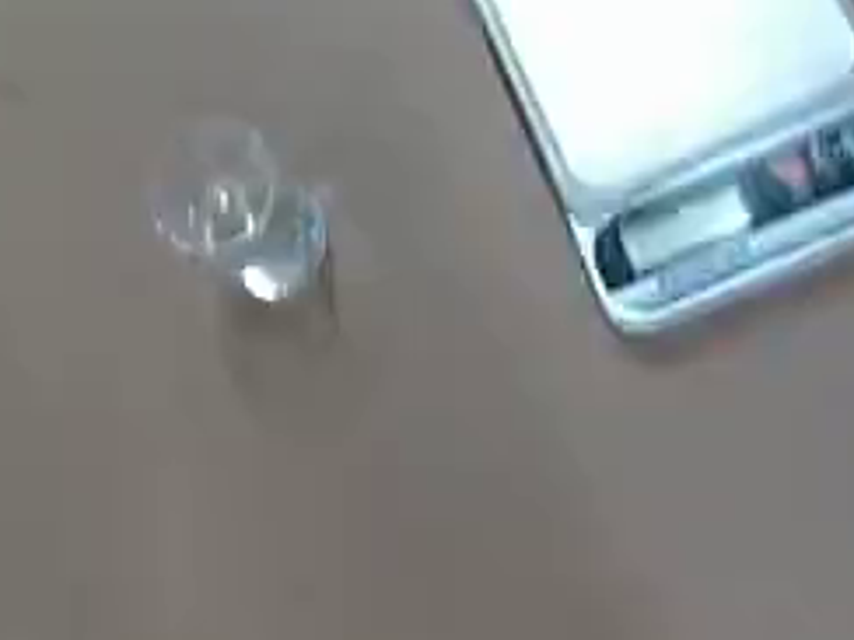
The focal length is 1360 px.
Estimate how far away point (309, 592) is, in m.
0.612
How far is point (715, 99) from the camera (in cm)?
58.1
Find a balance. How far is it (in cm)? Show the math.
Position in the image: (708, 99)
Edge pixels: (534, 143), (851, 4)
Apparent span = √((851 - 534)² + (143 - 4)²) = 346 px
Actual span ≈ 14.8 cm
Depth = focal length × actual span / apparent span = 1360 × 14.8 / 346 = 58.2 cm
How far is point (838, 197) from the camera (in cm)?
57.5
